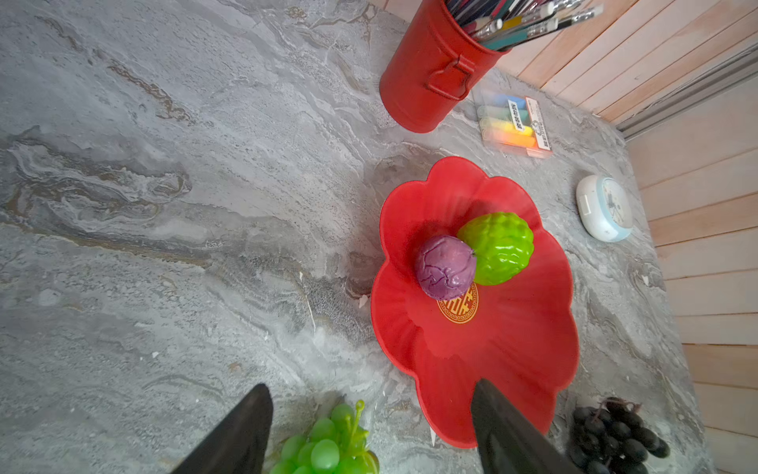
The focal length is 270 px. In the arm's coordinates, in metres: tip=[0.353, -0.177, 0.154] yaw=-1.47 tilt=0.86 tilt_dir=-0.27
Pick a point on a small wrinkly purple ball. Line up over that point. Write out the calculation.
Small wrinkly purple ball: pixel (445, 267)
Spot straight below the gripper: (300, 364)
Offset right in the picture ~ 0.112 m
Offset up in the picture ~ 0.075 m
Picture right, in the arm's axes = (cos(yaw), sin(yaw)) = (cos(-1.47), sin(-1.47)) = (0.101, -0.995)
Picture up, in the arm's axes = (-sin(yaw), cos(yaw)) = (0.995, 0.101)
Move = offset right * picture right + offset up * picture up = 0.112 * (0.101, -0.995) + 0.075 * (0.995, 0.101) = (0.086, -0.104) m
Goal = tip + move = (0.353, -0.177) + (0.086, -0.104) = (0.439, -0.281) m
Length of the move = sqrt(0.086**2 + (-0.104)**2) = 0.135 m
Lined up to begin with (within 0.02 m)? 0.135 >= 0.02, so no
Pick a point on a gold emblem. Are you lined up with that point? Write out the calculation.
Gold emblem: pixel (461, 309)
Spot straight below the gripper: (300, 364)
Offset right in the picture ~ 0.170 m
Offset up in the picture ~ 0.047 m
Picture right, in the arm's axes = (cos(yaw), sin(yaw)) = (cos(-1.47), sin(-1.47)) = (0.101, -0.995)
Picture up, in the arm's axes = (-sin(yaw), cos(yaw)) = (0.995, 0.101)
Move = offset right * picture right + offset up * picture up = 0.170 * (0.101, -0.995) + 0.047 * (0.995, 0.101) = (0.064, -0.164) m
Goal = tip + move = (0.353, -0.177) + (0.064, -0.164) = (0.417, -0.341) m
Length of the move = sqrt(0.064**2 + (-0.164)**2) = 0.176 m
Lined up (within 0.02 m)? 0.176 >= 0.02, so no
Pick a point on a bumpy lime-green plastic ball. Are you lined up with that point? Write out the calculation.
Bumpy lime-green plastic ball: pixel (498, 246)
Spot straight below the gripper: (300, 364)
Offset right in the picture ~ 0.168 m
Offset up in the picture ~ 0.097 m
Picture right, in the arm's axes = (cos(yaw), sin(yaw)) = (cos(-1.47), sin(-1.47)) = (0.101, -0.995)
Picture up, in the arm's axes = (-sin(yaw), cos(yaw)) = (0.995, 0.101)
Move = offset right * picture right + offset up * picture up = 0.168 * (0.101, -0.995) + 0.097 * (0.995, 0.101) = (0.113, -0.157) m
Goal = tip + move = (0.353, -0.177) + (0.113, -0.157) = (0.466, -0.334) m
Length of the move = sqrt(0.113**2 + (-0.157)**2) = 0.193 m
Lined up (within 0.02 m)? 0.193 >= 0.02, so no
